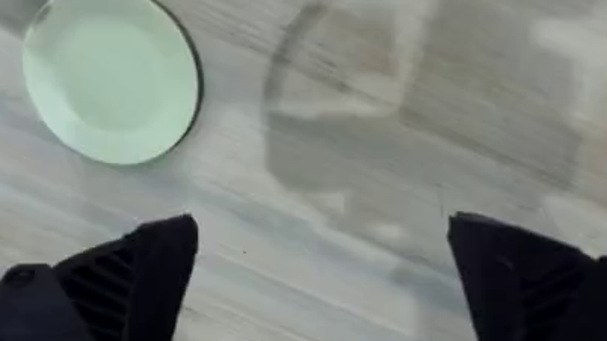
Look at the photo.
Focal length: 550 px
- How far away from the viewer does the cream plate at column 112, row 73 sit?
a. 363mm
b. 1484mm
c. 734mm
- a
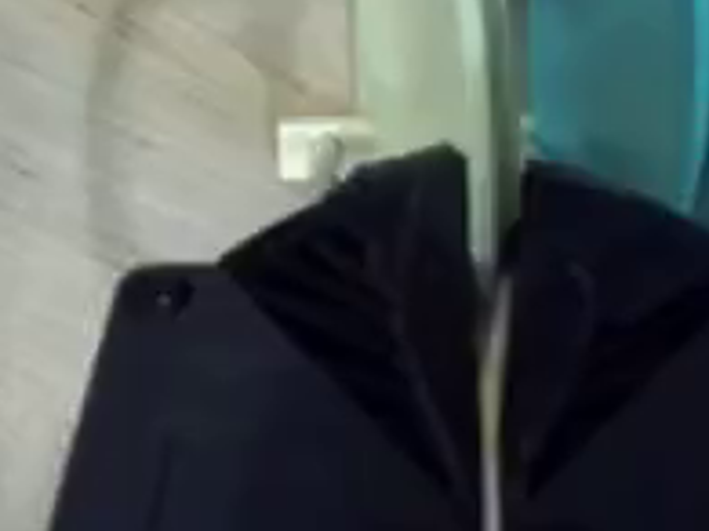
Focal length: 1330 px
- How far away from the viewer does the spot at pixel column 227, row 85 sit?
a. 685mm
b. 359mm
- b
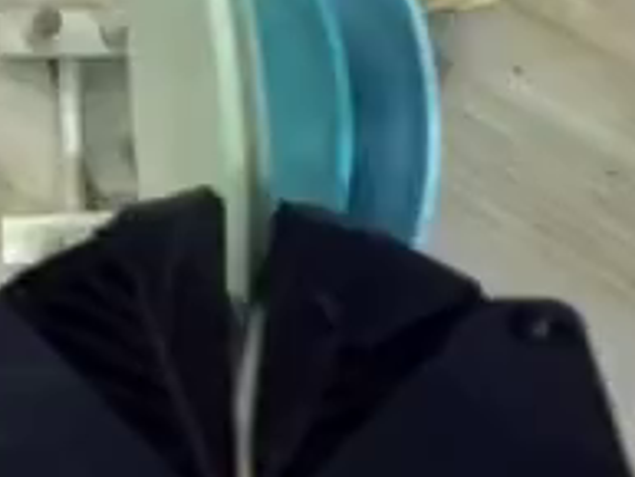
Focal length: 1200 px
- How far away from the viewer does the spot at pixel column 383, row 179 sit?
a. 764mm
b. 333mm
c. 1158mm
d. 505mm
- b
